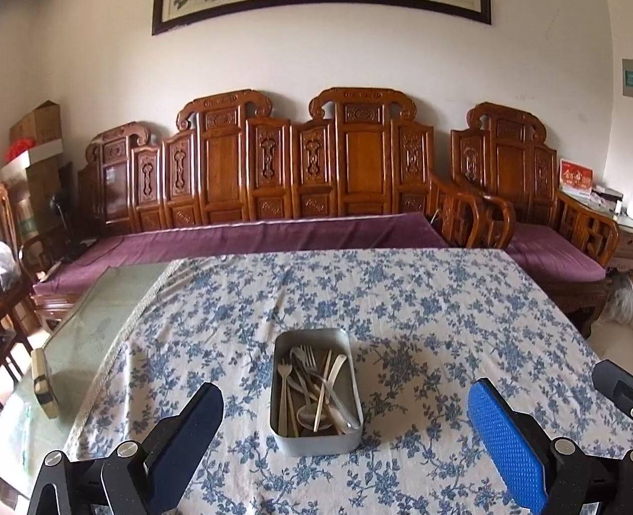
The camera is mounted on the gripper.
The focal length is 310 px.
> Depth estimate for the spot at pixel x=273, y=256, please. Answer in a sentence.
Seen from the camera, the spot at pixel x=273, y=256 lies at a depth of 88.3cm.
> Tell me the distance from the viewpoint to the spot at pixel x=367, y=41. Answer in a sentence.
By my estimate, the spot at pixel x=367, y=41 is 125.3cm from the camera.
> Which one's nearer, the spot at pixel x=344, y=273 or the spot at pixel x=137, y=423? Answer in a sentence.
The spot at pixel x=344, y=273 and the spot at pixel x=137, y=423 differ in depth, and the closer of them is the spot at pixel x=137, y=423.
